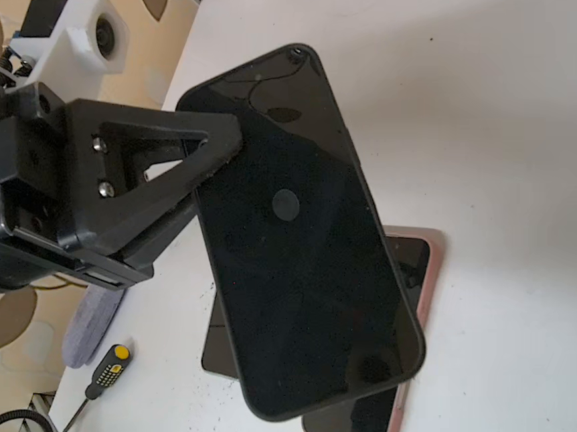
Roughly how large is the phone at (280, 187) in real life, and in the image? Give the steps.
Real span ≈ 14.7 cm
Edge pixels: (244, 65), (343, 399)
Span in the image = √((343 − 244)² + (399 − 65)²) = 348 px
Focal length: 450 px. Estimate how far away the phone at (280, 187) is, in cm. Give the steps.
Depth = focal length × real span ÷ span in the image = 450 × 14.7 ÷ 348 = 19.0 cm
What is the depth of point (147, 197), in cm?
19.5
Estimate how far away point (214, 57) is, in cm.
66.2
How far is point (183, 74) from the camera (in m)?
0.727
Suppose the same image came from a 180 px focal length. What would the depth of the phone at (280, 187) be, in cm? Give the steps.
Depth = focal length × real span ÷ span in the image = 180 × 14.7 ÷ 348 = 7.6 cm
